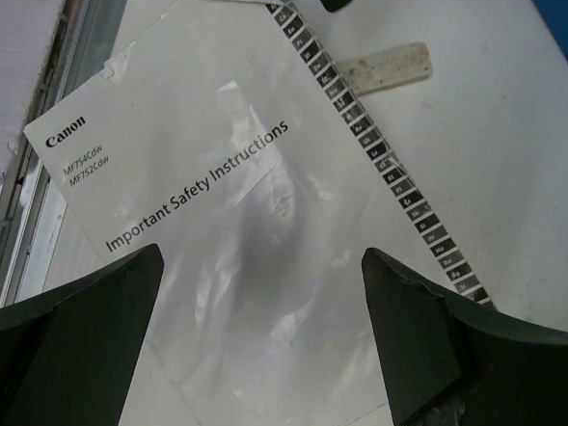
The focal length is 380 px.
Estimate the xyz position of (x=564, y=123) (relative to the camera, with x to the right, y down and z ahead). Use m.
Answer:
(0.165, -0.052, 0.223)

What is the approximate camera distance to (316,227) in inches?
8.77

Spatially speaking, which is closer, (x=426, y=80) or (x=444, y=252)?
(x=444, y=252)

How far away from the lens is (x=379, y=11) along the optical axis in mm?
231

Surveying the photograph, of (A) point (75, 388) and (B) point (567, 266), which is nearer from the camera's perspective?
(A) point (75, 388)

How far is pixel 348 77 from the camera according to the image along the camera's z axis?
0.724 ft

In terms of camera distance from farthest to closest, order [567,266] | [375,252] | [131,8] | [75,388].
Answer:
[131,8] → [567,266] → [375,252] → [75,388]

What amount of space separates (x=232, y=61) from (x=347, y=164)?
88mm

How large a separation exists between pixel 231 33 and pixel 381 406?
9.12 inches

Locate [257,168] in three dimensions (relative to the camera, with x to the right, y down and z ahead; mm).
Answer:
(-16, -27, 226)

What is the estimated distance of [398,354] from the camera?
0.359 feet

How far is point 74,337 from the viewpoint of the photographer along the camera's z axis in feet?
0.28

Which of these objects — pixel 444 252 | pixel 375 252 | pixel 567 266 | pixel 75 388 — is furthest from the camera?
pixel 567 266

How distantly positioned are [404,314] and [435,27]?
197 millimetres

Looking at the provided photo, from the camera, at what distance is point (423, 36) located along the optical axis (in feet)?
0.75

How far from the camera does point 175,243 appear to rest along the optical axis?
233 mm

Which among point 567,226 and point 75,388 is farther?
point 567,226

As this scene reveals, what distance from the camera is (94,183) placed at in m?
0.24

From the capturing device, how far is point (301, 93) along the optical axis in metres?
0.20

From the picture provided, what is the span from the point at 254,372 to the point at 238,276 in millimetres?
59

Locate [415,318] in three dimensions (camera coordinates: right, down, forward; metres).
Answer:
(0.034, 0.027, 0.097)

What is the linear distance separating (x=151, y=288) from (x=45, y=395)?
0.07m

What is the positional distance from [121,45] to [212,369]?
0.699 feet
